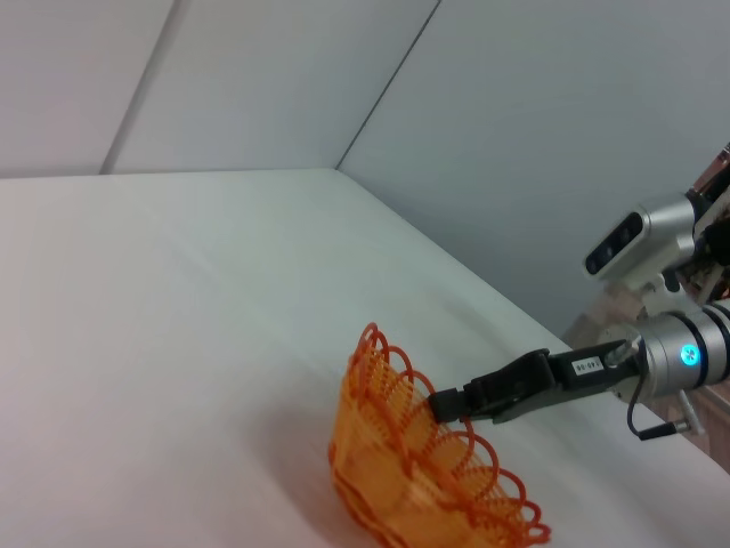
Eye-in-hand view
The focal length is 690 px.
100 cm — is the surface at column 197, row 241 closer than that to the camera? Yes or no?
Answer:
Yes
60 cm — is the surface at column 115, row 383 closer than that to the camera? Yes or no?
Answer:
Yes
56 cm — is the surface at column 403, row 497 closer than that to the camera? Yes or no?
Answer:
Yes
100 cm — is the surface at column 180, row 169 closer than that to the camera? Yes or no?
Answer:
Yes
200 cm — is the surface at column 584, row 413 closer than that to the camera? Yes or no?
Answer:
Yes
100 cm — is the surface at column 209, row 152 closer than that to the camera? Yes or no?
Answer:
Yes
